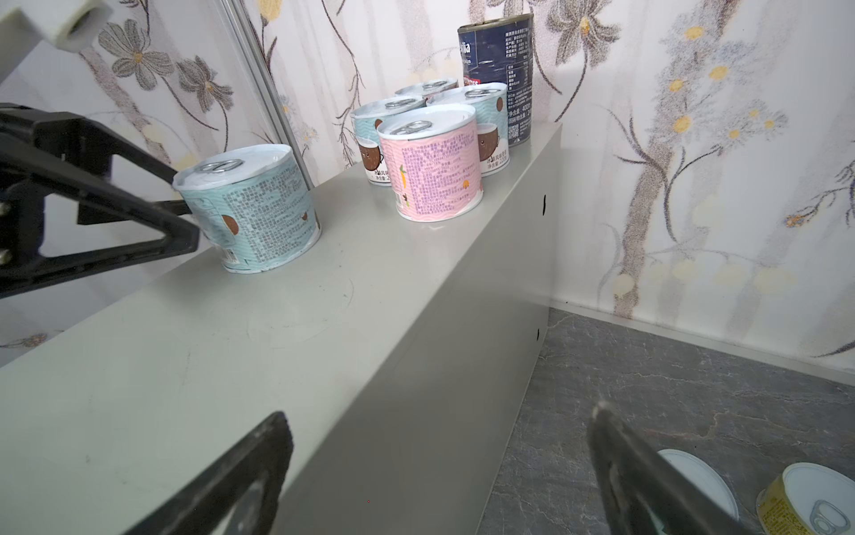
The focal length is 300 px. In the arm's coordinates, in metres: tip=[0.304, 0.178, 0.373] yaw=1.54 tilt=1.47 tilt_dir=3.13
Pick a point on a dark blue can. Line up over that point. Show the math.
Dark blue can: at (497, 54)
Where the gripper would land: (443, 457)
Gap right in the image: about 0.071 m
Gap up in the image: about 0.282 m
Image right, in the arm's axes = (cos(yaw), sin(yaw)) = (cos(1.54), sin(1.54)) = (0.031, 1.000)
Image up, in the arm's axes = (-sin(yaw), cos(yaw)) = (-1.000, 0.031)
Move = gap right * image right + gap up * image up = 0.071 * (0.031, 1.000) + 0.282 * (-1.000, 0.031) = (-0.280, 0.080) m
New position = tip + move = (0.304, 0.178) + (-0.280, 0.080) = (0.024, 0.258) m
Length of the move = sqrt((-0.280)^2 + 0.080^2) = 0.291 m
Lined up to begin with (within 0.02 m)? 0.291 >= 0.02, so no
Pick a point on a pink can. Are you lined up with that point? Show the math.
Pink can: at (429, 140)
Where the gripper would land: (443, 457)
Gap right in the image: about 0.003 m
Gap up in the image: about 0.154 m
Image right, in the arm's axes = (cos(yaw), sin(yaw)) = (cos(1.54), sin(1.54)) = (0.031, 1.000)
Image up, in the arm's axes = (-sin(yaw), cos(yaw)) = (-1.000, 0.031)
Move = gap right * image right + gap up * image up = 0.003 * (0.031, 1.000) + 0.154 * (-1.000, 0.031) = (-0.154, 0.008) m
New position = tip + move = (0.304, 0.178) + (-0.154, 0.008) = (0.150, 0.186) m
Length of the move = sqrt((-0.154)^2 + 0.008^2) = 0.154 m
Lined up (within 0.02 m)? 0.154 >= 0.02, so no
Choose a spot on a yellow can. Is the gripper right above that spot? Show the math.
Yellow can: at (797, 493)
Where the gripper would land: (443, 457)
Gap right in the image: about 0.312 m
Gap up in the image: about 0.077 m (measured parallel to the ground, though from here the point appears below the landing spot)
Image right, in the arm's axes = (cos(yaw), sin(yaw)) = (cos(1.54), sin(1.54)) = (0.031, 1.000)
Image up, in the arm's axes = (-sin(yaw), cos(yaw)) = (-1.000, 0.031)
Move = gap right * image right + gap up * image up = 0.312 * (0.031, 1.000) + 0.077 * (-1.000, 0.031) = (-0.067, 0.314) m
New position = tip + move = (0.304, 0.178) + (-0.067, 0.314) = (0.237, 0.492) m
Length of the move = sqrt((-0.067)^2 + 0.314^2) = 0.321 m
Lined up (within 0.02 m)? 0.321 >= 0.02, so no
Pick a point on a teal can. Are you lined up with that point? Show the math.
Teal can: at (245, 192)
Where the gripper would land: (443, 457)
Gap right in the image: about -0.113 m
Gap up in the image: about 0.127 m
Image right, in the arm's axes = (cos(yaw), sin(yaw)) = (cos(1.54), sin(1.54)) = (0.031, 1.000)
Image up, in the arm's axes = (-sin(yaw), cos(yaw)) = (-1.000, 0.031)
Move = gap right * image right + gap up * image up = -0.113 * (0.031, 1.000) + 0.127 * (-1.000, 0.031) = (-0.131, -0.109) m
New position = tip + move = (0.304, 0.178) + (-0.131, -0.109) = (0.173, 0.069) m
Length of the move = sqrt((-0.131)^2 + (-0.109)^2) = 0.170 m
Lined up (within 0.02 m)? 0.170 >= 0.02, so no
